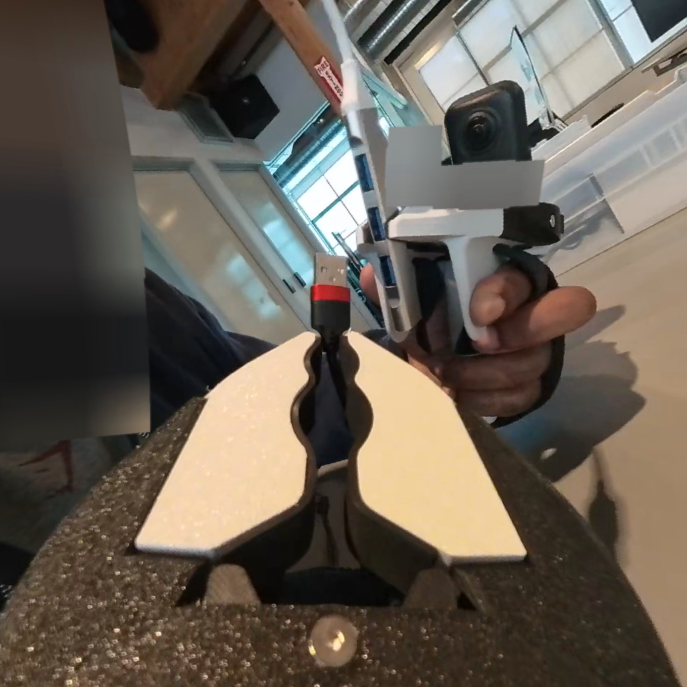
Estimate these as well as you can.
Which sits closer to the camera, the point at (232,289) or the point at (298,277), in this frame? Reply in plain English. The nearer one is the point at (232,289).
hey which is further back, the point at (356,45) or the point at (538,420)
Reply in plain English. That's the point at (356,45).
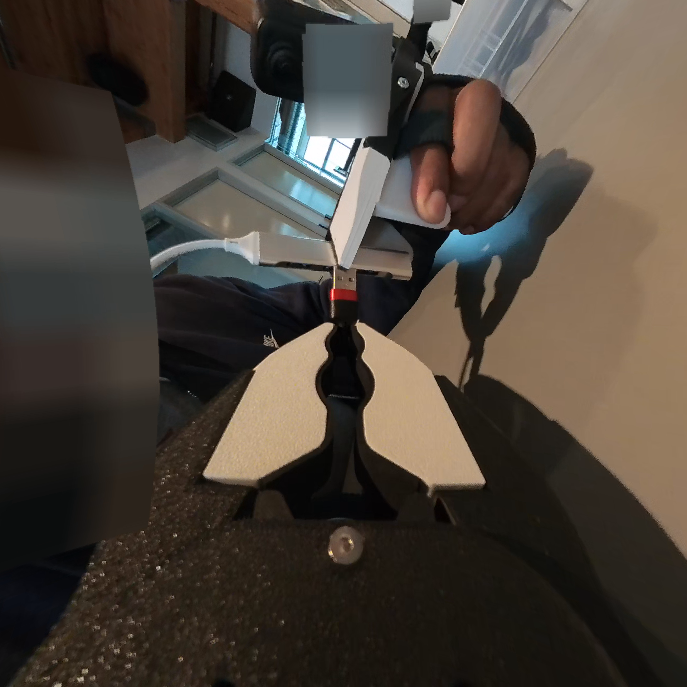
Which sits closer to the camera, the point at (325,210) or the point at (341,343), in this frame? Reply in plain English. The nearer one is the point at (341,343).
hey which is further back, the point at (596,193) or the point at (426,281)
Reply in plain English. That's the point at (426,281).
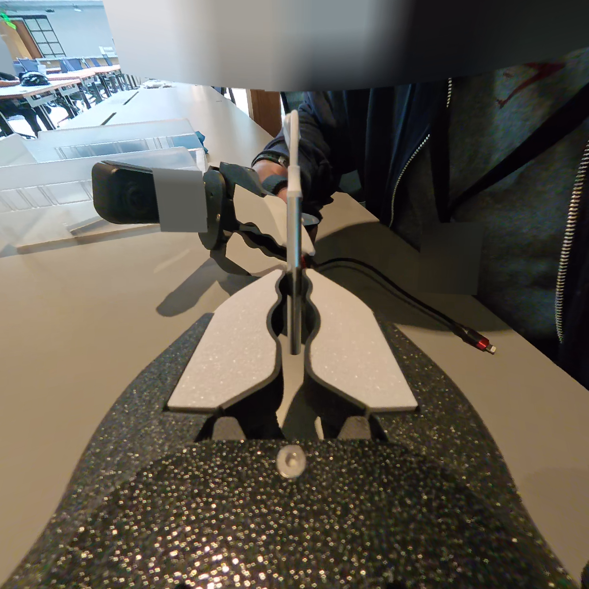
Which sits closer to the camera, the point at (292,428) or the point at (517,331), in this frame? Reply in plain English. The nearer one is the point at (292,428).
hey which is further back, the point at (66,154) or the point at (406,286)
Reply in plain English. That's the point at (66,154).
